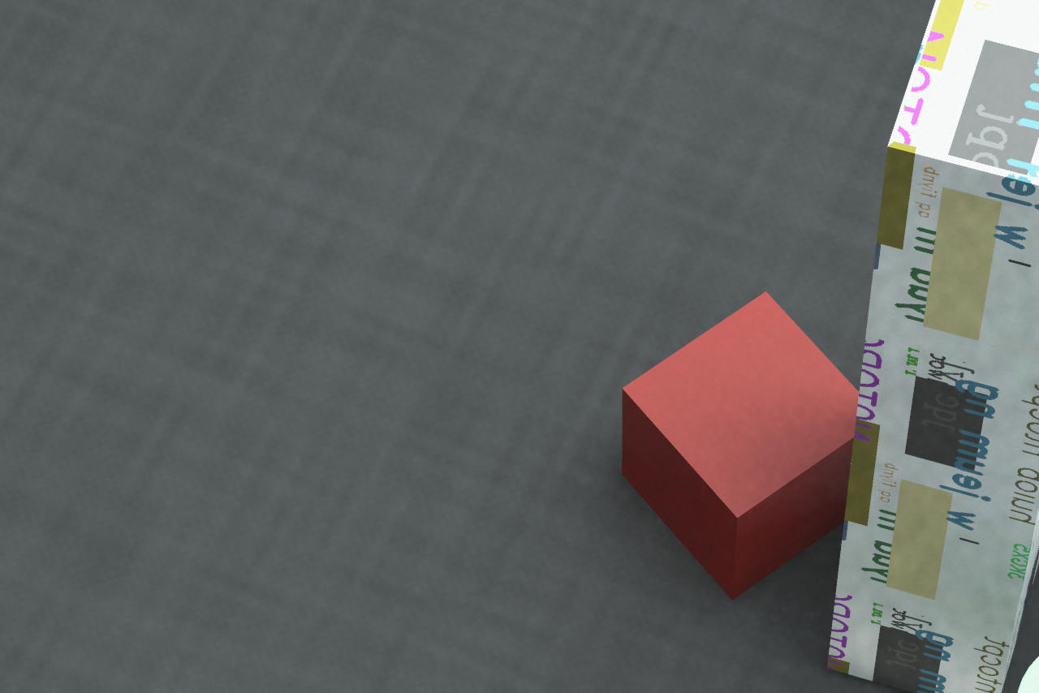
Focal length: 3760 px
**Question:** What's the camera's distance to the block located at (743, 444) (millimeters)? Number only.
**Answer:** 786

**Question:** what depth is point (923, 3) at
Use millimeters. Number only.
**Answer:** 888

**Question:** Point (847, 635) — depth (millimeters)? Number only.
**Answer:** 784

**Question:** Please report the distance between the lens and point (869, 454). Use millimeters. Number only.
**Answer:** 715

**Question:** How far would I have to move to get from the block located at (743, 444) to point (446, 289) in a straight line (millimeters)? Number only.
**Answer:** 97

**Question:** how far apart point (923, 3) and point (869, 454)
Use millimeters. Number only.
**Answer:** 203

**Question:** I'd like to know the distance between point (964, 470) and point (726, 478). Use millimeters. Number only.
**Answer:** 85

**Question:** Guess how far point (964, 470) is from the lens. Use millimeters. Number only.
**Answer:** 708

